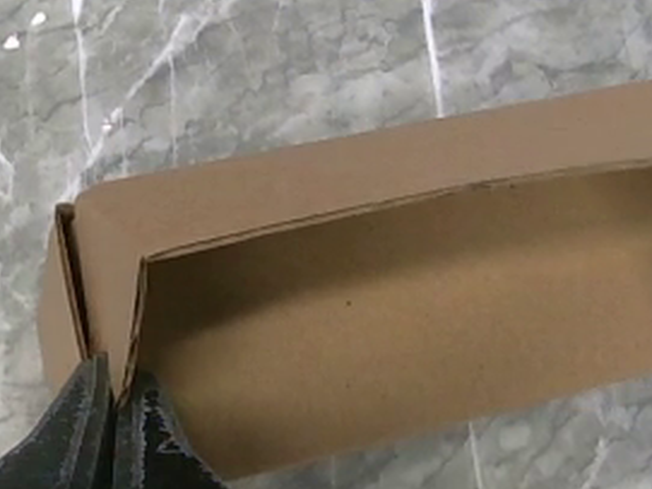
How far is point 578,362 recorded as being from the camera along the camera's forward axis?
0.209 meters

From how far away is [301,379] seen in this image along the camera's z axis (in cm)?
18.2

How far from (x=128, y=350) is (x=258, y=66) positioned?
0.157 metres

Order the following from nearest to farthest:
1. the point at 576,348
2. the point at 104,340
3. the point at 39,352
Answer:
the point at 104,340
the point at 576,348
the point at 39,352

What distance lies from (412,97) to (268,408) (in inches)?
5.41

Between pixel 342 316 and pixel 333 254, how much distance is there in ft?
0.041

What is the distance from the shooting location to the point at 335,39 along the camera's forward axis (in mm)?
286

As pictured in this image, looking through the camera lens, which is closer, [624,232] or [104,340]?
[104,340]

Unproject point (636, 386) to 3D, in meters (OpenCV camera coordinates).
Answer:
(0.086, 0.040, 0.283)

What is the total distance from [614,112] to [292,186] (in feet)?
0.224

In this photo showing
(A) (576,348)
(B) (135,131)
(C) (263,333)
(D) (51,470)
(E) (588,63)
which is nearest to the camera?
(D) (51,470)

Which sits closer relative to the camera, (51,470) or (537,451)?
(51,470)

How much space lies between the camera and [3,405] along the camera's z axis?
227 millimetres

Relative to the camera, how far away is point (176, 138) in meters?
0.261

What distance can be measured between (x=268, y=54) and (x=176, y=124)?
0.036 m

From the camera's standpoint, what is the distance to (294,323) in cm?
18.3

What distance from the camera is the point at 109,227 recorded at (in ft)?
0.489

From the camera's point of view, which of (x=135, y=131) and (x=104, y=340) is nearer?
(x=104, y=340)

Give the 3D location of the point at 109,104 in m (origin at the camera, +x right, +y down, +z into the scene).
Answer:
(-0.060, -0.039, 0.258)

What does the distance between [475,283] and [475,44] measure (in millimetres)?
125

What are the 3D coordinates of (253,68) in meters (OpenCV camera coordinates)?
(-0.021, -0.051, 0.275)

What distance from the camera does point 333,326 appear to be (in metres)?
0.185

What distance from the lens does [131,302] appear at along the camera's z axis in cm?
13.6
